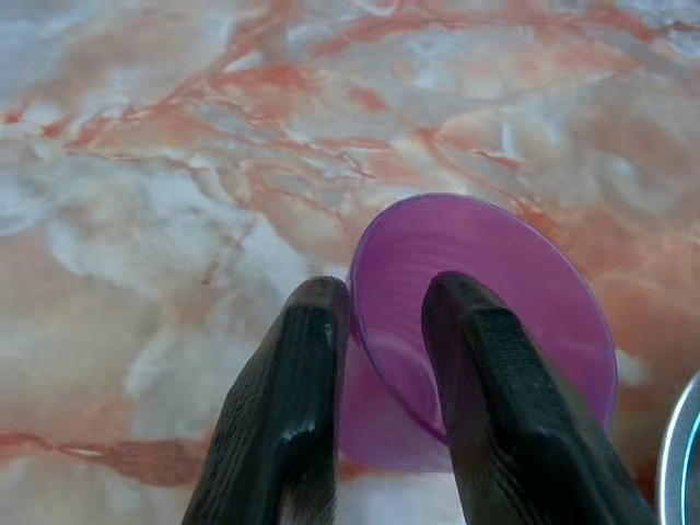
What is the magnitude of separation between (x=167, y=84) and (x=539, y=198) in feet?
0.782

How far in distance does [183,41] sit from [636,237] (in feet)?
1.033

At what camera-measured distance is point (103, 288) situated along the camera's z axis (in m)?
0.200

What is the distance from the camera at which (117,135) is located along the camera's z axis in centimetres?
24.9

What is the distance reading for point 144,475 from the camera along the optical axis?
0.536 feet

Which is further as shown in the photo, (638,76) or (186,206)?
(638,76)

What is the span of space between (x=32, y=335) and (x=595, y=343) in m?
0.213

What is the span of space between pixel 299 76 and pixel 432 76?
3.68 inches

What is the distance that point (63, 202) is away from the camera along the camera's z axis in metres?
0.222

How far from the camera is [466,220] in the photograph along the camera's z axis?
137 mm

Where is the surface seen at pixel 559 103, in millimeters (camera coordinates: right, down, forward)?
(145, -113, 313)

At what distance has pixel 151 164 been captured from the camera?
9.47 inches

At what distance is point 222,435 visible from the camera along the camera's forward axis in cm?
6.1

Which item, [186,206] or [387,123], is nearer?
[186,206]

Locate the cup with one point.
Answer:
[514, 284]

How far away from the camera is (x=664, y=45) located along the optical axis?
0.376 metres

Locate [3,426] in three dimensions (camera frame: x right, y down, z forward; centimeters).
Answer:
(-13.3, 6.1, 16.7)

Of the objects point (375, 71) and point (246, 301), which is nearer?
point (246, 301)
